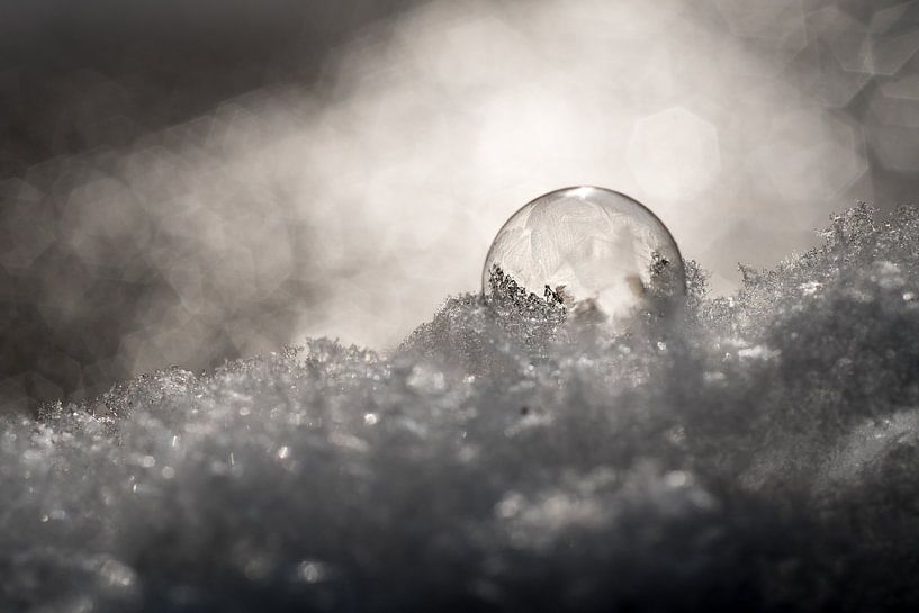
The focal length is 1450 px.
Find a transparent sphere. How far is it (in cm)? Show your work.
Location: (587, 257)
Edge pixels: (493, 245), (682, 268)
Apparent span = √((682 - 493)² + (268 - 245)²) = 190 px
Physical span ≈ 3.3 cm
Distance from the camera = focal length · physical span / apparent span = 1450 · 3.3 / 190 = 25.2 cm
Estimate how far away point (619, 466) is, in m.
0.17
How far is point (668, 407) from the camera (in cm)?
18.3
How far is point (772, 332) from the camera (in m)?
0.20
